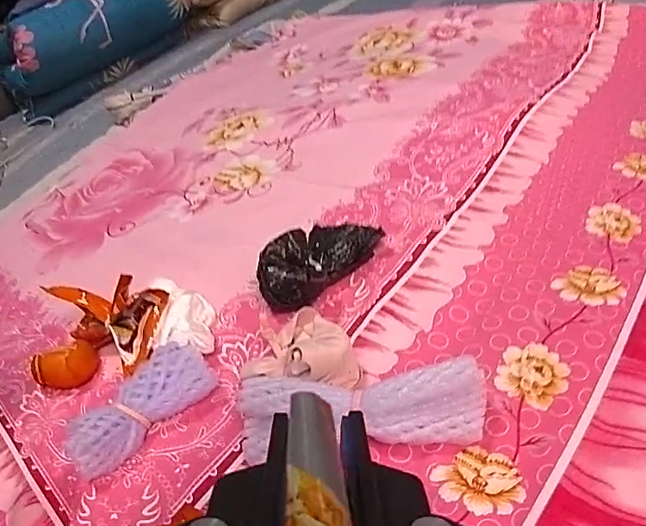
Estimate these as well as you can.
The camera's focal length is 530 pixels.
Do you see a crumpled black bag anywhere? Reply YES or NO. -> YES
Tell me how far into the scene the point at [68, 400] sits, measured from the camera. Answer in cm. -> 42.4 cm
If I'm looking through this camera, how far away is the point at [634, 153] in cm? -> 45.4 cm
which is nearer, the point at [465, 181] or the white tissue
If something is missing from the image, reply 'skip'. -> the white tissue
